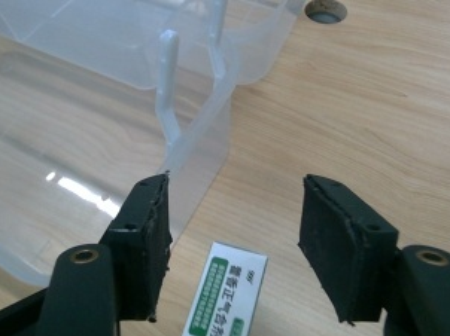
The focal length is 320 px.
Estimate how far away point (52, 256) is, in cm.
25.6
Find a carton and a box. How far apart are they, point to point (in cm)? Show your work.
Carton: at (225, 302), depth ≈ 14.4 cm
Box: at (78, 112), depth ≈ 32.8 cm
Difference in the image plane ≈ 18.6 cm
Depth difference = 32.8 − 14.4 = 18.4 cm
Total distance = √(difference in the image plane² + depth difference²) = √(18.6² + 18.4²) = 26.2 cm
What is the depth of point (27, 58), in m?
0.373
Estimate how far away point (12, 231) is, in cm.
26.9
